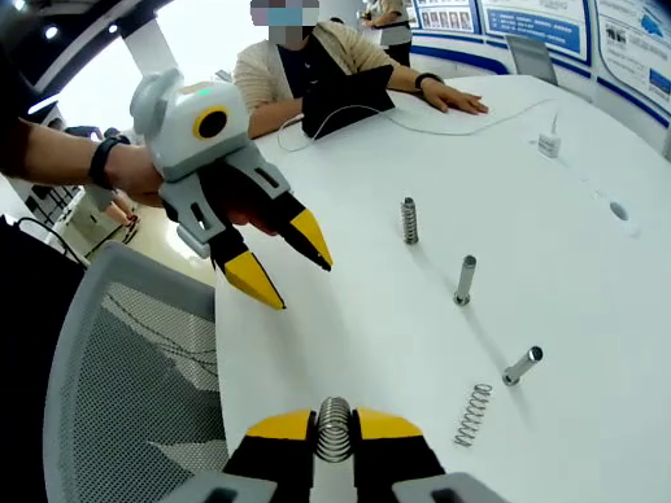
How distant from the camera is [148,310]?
0.264 metres

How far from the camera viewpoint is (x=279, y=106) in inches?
25.02

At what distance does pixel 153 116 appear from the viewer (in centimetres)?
13.9

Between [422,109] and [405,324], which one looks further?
[422,109]

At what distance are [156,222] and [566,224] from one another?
10.136ft

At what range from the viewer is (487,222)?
0.960ft

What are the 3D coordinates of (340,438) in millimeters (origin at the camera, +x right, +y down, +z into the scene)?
(2, 72, 87)

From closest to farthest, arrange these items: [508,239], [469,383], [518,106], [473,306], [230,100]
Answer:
[230,100], [469,383], [473,306], [508,239], [518,106]

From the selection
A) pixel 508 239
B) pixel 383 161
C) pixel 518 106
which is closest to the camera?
pixel 508 239

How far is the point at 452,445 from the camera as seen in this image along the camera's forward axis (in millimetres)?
155

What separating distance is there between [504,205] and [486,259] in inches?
4.00

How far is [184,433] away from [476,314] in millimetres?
324

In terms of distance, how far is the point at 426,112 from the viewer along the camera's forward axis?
1.783 feet

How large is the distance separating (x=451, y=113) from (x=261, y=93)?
0.479 metres

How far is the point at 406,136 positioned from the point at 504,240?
0.976ft

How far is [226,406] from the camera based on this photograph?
8.76 inches

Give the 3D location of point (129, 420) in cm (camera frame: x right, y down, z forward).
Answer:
(-20.7, 16.0, 17.2)

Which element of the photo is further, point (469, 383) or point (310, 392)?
point (310, 392)

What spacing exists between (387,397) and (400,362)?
0.033 metres

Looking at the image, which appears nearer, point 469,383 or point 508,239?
point 469,383

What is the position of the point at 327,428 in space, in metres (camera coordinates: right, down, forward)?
(-0.003, 0.070, 0.092)

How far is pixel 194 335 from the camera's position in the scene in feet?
0.987

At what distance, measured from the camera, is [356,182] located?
1.340ft
